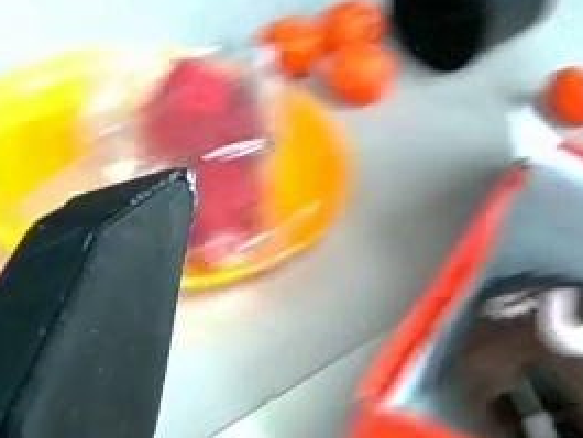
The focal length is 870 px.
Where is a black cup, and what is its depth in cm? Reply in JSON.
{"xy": [456, 7], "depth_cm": 61.4}
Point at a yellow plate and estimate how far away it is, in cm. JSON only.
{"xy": [12, 139], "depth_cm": 41.5}
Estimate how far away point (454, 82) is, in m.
0.594
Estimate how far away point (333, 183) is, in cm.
44.0
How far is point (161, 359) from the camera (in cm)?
9.0
